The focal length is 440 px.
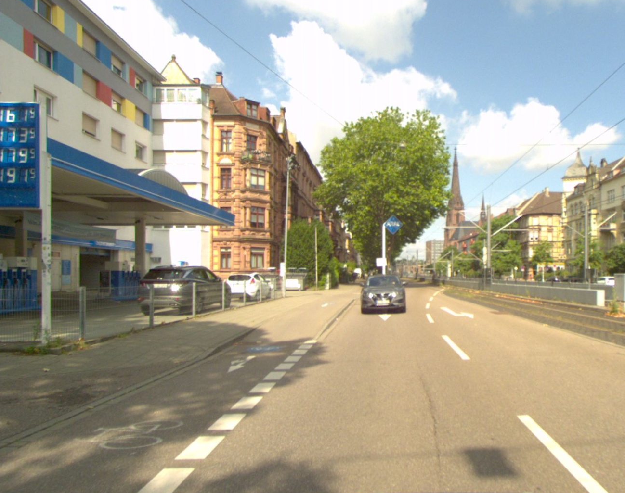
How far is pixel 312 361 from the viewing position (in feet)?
28.0

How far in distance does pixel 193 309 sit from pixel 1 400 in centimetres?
752

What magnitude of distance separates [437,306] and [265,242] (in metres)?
23.8

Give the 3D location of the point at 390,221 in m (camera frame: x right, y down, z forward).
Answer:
(8.70, -2.65, 46.44)

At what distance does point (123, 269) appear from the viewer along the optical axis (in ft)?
76.4

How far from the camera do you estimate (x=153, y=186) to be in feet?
59.4

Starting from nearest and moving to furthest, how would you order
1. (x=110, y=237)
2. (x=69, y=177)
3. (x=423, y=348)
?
(x=423, y=348) < (x=69, y=177) < (x=110, y=237)

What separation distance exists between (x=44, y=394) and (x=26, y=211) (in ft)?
11.3

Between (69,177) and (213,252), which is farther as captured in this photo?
(213,252)

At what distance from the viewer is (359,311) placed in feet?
62.9

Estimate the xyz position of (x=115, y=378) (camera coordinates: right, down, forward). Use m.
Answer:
(-3.04, 2.13, 7.47)

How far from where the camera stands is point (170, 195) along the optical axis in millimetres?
19529

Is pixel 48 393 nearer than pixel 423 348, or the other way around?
pixel 48 393

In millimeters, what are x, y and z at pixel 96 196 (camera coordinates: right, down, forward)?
(-7678, -1760, 17789)

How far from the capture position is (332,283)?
41158mm

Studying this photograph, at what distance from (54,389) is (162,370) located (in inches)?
65.5

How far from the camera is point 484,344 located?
9173 millimetres

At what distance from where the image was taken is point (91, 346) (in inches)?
371

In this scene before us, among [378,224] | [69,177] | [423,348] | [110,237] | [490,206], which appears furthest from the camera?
[378,224]

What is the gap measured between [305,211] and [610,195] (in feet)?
153

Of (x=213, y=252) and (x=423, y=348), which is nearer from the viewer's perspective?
(x=423, y=348)

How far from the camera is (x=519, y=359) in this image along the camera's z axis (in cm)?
744

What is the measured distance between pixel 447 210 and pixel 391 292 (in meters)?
35.5
